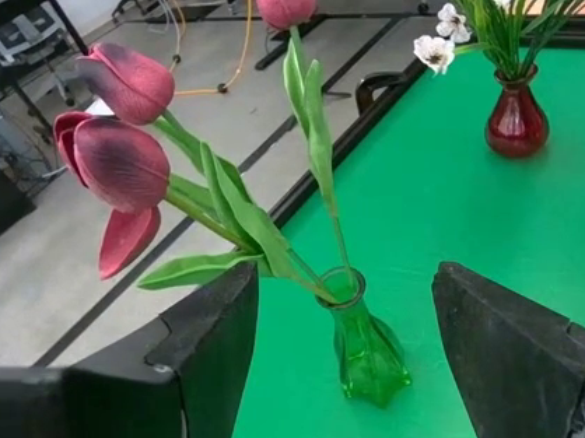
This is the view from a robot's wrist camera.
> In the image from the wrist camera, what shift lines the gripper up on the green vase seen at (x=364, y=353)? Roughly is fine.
right: 42 mm, down: 166 mm
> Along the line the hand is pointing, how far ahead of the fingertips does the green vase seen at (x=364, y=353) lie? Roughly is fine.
187 mm
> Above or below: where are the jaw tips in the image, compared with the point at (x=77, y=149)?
below
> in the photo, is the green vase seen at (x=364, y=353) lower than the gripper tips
yes
